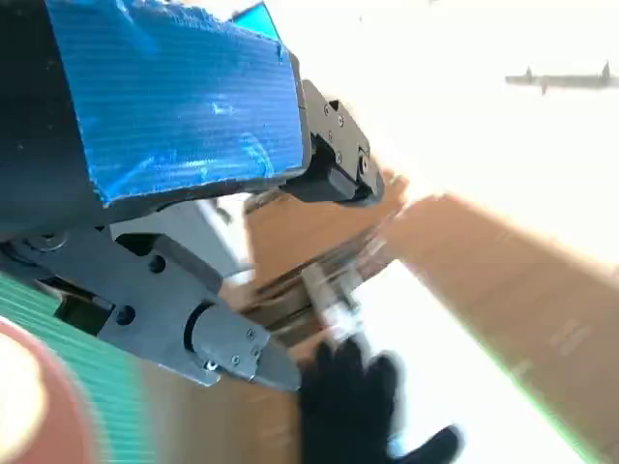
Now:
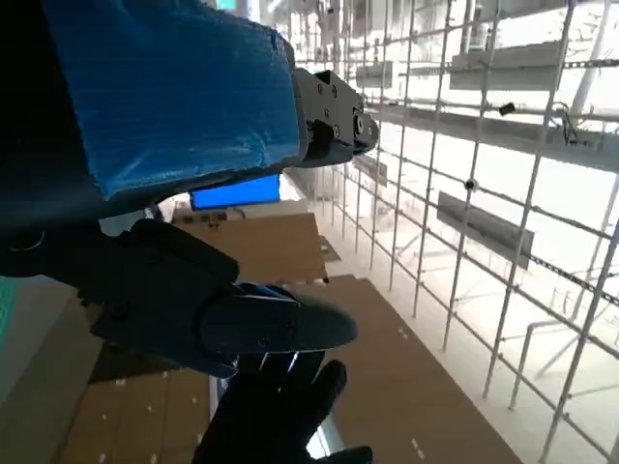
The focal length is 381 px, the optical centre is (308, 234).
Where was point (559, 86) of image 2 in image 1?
out of view
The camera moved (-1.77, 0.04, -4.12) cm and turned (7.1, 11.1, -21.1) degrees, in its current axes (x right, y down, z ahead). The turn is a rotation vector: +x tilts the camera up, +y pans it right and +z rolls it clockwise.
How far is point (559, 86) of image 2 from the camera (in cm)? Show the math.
In image 1: out of view, so can't triangulate
Estimated depth: about 216.9 cm
